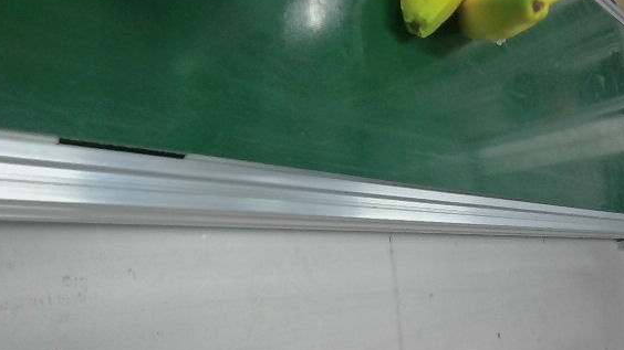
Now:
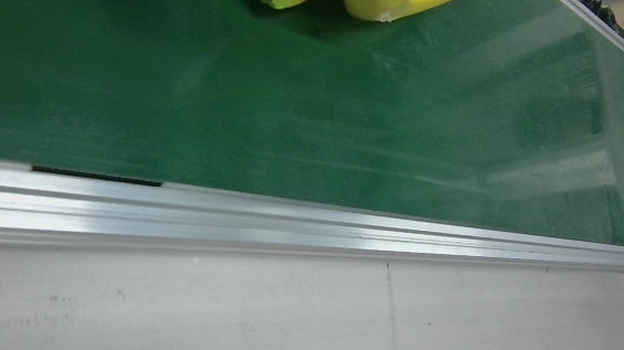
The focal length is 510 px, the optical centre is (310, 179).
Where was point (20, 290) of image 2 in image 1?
[32, 271]
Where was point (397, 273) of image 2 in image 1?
[400, 246]
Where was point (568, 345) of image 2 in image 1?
[563, 312]
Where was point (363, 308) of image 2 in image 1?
[367, 281]
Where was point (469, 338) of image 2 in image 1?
[470, 308]
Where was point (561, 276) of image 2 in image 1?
[557, 246]
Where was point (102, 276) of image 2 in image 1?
[112, 255]
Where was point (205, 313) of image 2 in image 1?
[214, 289]
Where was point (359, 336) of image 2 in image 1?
[364, 308]
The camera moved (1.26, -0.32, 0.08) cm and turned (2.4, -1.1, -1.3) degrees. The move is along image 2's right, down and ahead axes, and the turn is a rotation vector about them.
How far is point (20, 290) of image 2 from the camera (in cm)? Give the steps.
Same point in image 1: (32, 271)
Lens distortion: small
Corrected for the turn = (32, 271) rotated by (-2.4, 1.1, 1.3) degrees = (40, 286)
Parallax in x = 40 - 20 = 20 px
Pixels from centre = 40 - 310 = -270 px
Depth = (focal length * move right - pixels from centre * move ahead) / parallax = (510 * 1.26 - (-270) * 0.08) / 20 = (642.6 - (-21.6)) / 20 = 664.2 / 20 = 33.2 cm
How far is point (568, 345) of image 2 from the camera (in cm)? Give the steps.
Same point in image 1: (563, 312)
Lens distortion: small
Corrected for the turn = (563, 312) rotated by (-2.4, 1.1, 1.3) degrees = (575, 342)
Parallax in x = 575 - 568 = 7 px, too small to triangulate
Estimated depth ≈ 80.7 cm
